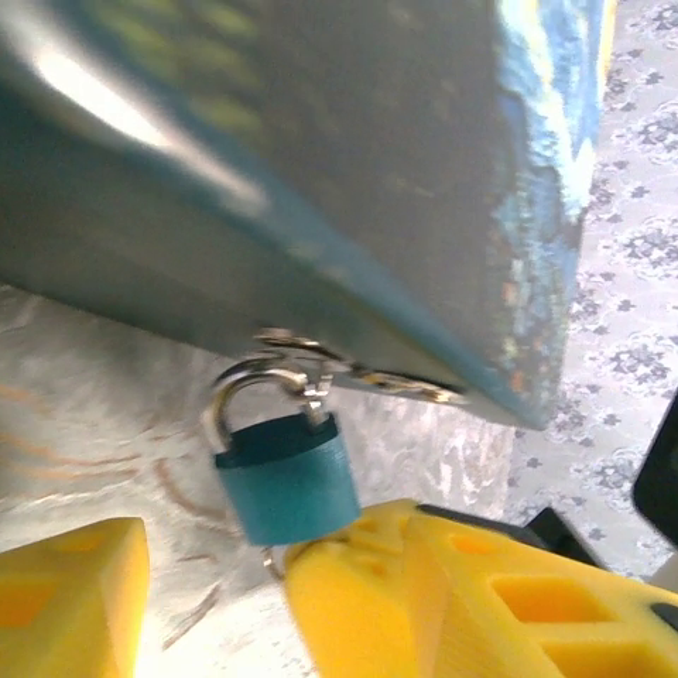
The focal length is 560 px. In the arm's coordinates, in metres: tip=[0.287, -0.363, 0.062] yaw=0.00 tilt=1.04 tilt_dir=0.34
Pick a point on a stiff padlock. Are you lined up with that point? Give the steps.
Stiff padlock: at (283, 469)
Spot straight below the gripper: (94, 489)
Offset right in the picture ≈ 0.007 m
Offset up in the picture ≈ 0.011 m
Picture right, in the arm's axes = (cos(yaw), sin(yaw)) = (cos(0.00), sin(0.00)) = (1.000, 0.000)
Picture up, in the arm's axes = (-sin(yaw), cos(yaw)) = (0.000, 1.000)
Move = offset right × picture right + offset up × picture up = 0.007 × (1.000, 0.000) + 0.011 × (0.000, 1.000) = (0.007, 0.011) m
Target = tip + move = (0.287, -0.363) + (0.007, 0.011) = (0.294, -0.352) m
Length of the move = √(0.007² + 0.011²) = 0.013 m
Lined up (within 0.02 m)? 0.013 < 0.02, so yes
